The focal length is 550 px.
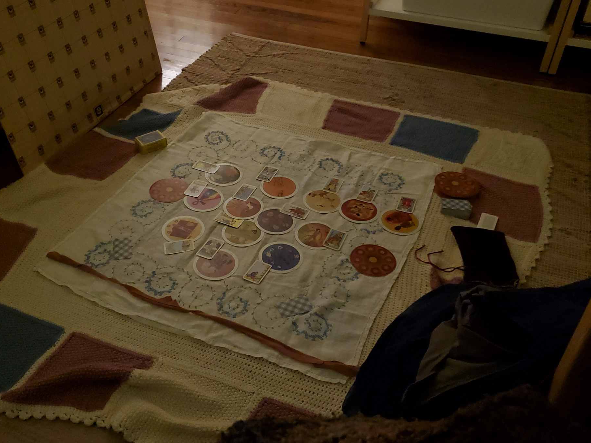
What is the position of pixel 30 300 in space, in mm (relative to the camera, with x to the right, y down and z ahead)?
(-675, 201, 1374)

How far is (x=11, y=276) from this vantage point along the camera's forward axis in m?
1.43

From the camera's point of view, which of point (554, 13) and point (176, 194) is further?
point (554, 13)

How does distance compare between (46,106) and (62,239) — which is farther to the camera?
(46,106)

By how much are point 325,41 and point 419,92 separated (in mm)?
620

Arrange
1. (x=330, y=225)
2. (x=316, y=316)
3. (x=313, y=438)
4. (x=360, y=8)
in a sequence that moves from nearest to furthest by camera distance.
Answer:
(x=313, y=438)
(x=316, y=316)
(x=330, y=225)
(x=360, y=8)

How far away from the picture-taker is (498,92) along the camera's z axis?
2231mm

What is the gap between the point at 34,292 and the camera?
1.39 metres

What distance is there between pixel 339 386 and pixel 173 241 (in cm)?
63

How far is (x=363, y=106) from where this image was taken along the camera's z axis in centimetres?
211

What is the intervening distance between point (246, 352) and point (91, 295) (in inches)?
17.2

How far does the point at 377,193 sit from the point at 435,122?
0.49 meters

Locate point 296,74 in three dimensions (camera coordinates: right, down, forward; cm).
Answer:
(0, -61, 231)

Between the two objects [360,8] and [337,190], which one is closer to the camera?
[337,190]

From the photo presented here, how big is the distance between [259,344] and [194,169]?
28.5 inches

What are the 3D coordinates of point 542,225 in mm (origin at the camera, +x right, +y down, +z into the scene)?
(703, 12, 1629)

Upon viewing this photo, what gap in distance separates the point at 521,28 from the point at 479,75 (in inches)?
9.1

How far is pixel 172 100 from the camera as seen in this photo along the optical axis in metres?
2.11

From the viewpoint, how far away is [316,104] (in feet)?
6.91

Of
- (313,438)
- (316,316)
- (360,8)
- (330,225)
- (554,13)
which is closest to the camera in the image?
(313,438)

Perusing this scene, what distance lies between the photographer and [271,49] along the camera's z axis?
249cm

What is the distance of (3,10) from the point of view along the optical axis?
5.30 ft

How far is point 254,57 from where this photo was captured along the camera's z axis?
2425 millimetres
